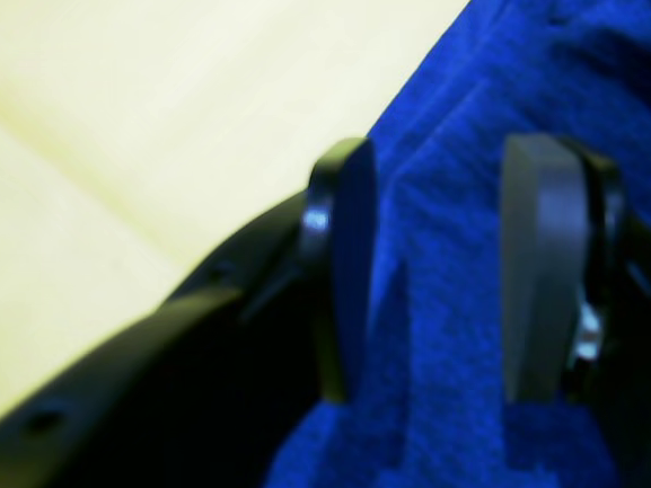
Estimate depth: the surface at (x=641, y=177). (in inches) roughly 6.0 inches
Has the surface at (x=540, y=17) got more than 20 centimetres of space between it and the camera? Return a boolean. false
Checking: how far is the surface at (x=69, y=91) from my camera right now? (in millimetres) roughly 223 millimetres
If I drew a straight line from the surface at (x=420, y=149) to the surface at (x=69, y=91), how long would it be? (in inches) roughly 4.8 inches
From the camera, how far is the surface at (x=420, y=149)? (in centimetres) roughly 17.0 centimetres
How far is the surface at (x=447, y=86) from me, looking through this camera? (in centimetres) roughly 17.8 centimetres
